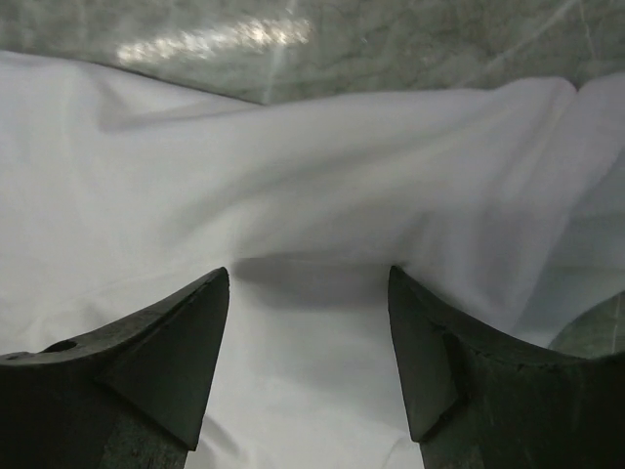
Query: Distance from the jaw tips to the white cloth near (142,185) along the approach axis? I need it in centimetres.
Result: 3 centimeters.
Query: So is the white cloth near (142,185) left of the fingers, or right of them?
Result: Left.
